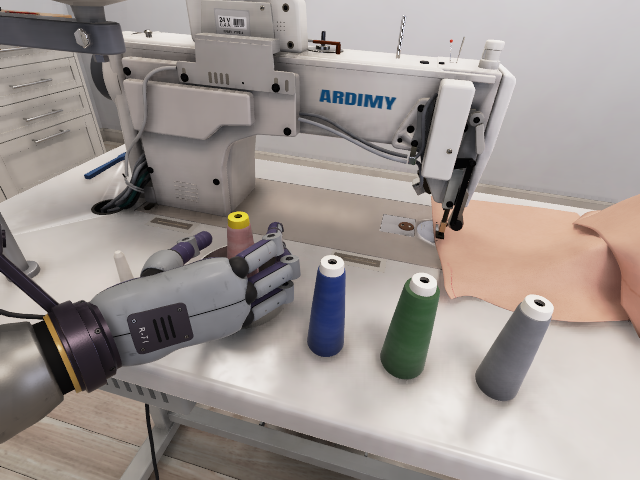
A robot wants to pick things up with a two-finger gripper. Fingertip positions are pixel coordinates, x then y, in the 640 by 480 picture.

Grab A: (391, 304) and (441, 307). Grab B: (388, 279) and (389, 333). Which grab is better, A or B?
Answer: A

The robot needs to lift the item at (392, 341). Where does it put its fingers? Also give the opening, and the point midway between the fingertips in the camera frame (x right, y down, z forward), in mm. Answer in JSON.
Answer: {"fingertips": [[382, 302], [451, 312]], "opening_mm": 60, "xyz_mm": [86, 60, 317]}

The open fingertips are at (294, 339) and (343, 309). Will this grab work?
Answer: No

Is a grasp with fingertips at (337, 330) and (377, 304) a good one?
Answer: No

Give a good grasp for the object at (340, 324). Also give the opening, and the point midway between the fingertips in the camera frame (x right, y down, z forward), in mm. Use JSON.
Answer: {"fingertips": [[300, 302], [356, 278]], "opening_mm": 64, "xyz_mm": [9, 46, 330]}

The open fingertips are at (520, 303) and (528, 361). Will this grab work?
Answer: Yes

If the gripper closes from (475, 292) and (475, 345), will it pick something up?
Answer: No

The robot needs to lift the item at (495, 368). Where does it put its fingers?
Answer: [[494, 317], [556, 349]]

